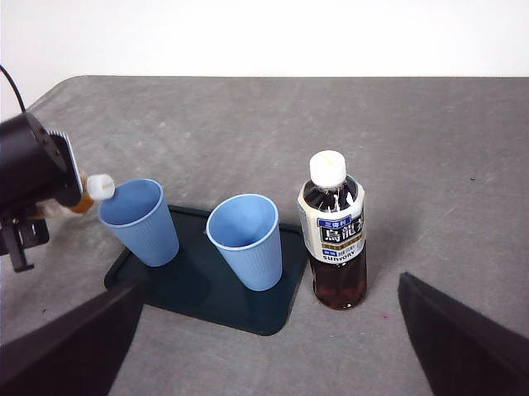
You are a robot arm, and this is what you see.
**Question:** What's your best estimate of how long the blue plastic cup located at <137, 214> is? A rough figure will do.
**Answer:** about 12 centimeters

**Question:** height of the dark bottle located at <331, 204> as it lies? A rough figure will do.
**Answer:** about 21 centimeters

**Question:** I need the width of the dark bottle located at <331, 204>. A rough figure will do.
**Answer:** about 6 centimeters

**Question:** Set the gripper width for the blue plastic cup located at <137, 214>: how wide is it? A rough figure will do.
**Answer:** about 7 centimeters

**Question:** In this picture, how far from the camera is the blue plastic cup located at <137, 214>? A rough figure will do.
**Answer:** about 52 centimeters

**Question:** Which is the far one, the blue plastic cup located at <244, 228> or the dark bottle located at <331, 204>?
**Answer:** the blue plastic cup

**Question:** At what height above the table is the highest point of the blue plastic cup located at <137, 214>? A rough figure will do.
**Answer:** about 11 centimeters

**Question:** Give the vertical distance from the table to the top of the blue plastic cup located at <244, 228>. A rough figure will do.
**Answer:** about 11 centimeters

